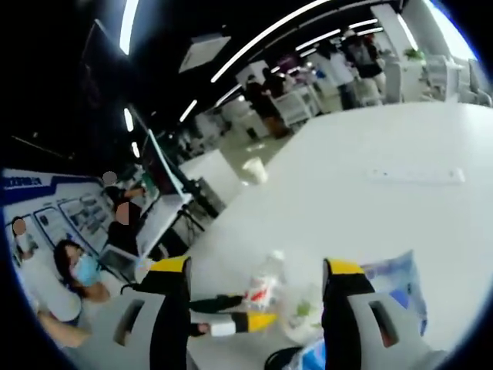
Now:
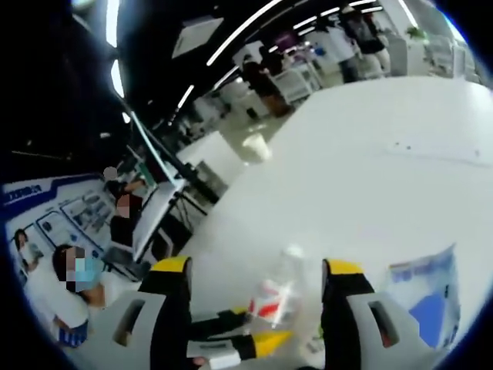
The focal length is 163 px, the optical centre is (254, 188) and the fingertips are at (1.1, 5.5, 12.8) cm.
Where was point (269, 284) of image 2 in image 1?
[258, 277]
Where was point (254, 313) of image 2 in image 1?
[248, 298]
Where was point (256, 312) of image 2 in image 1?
[249, 298]
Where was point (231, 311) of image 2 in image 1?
[226, 295]
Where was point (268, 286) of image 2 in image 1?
[258, 278]
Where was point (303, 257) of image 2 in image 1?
[284, 258]
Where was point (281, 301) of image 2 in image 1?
[268, 288]
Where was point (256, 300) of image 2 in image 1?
[249, 288]
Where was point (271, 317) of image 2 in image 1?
[261, 302]
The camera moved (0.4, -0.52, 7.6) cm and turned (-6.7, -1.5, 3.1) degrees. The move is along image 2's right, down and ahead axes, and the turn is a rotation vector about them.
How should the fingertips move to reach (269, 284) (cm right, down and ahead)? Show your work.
Match in image 1: (258, 277)
Lens distortion: large, but it mostly cancels out here
Without the rotation = (258, 277) rotated by (6.7, 1.5, -3.1) degrees = (266, 253)
Disparity in y = 253 - 284 = -31 px
Pixels from centre = 253 - 188 = 65 px
Depth = (focal length × move down - pixels from centre × move ahead) / disparity = (163 × (-0.52) - 65 × 7.6) / (-31) = (-84.76 - 494) / (-31) = -578.76 / (-31) = 18.7 cm
Right of the camera ≈ 1.9 cm
Down from the camera ≈ 12.6 cm
From the fingertips = (right, down, depth) - fingertips = (1.9, 12.6, 18.7) - (1.1, 5.5, 12.8) = (0.8, 7.1, 5.9) cm
Between the fingers? no
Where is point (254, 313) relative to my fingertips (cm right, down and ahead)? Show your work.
Match in image 1: (248, 298)
Lens distortion: too large to triangulate
Depth ≈ 16.0 cm
Right of the camera ≈ 0.0 cm
Down from the camera ≈ 15.6 cm
From the fingertips = (right, down, depth) - fingertips = (0.0, 15.6, 16.0) - (1.1, 5.5, 12.8) = (-1.1, 10.1, 3.2) cm
Between the fingers? no
